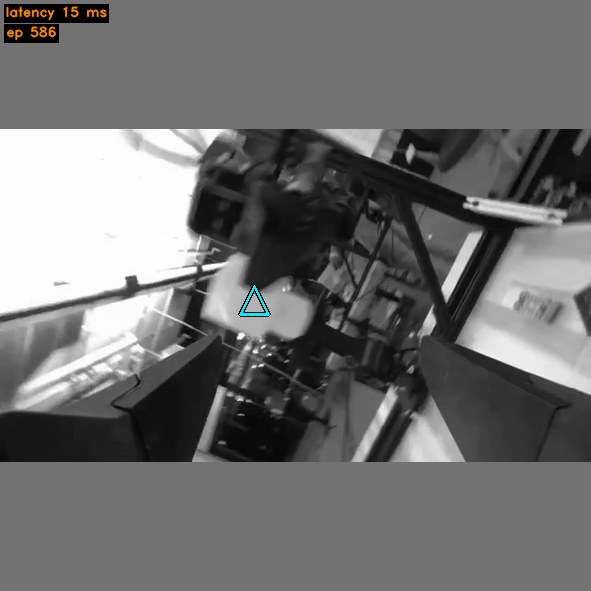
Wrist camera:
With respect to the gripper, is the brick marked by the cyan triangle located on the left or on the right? Left
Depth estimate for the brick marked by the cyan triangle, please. 6.7 inches
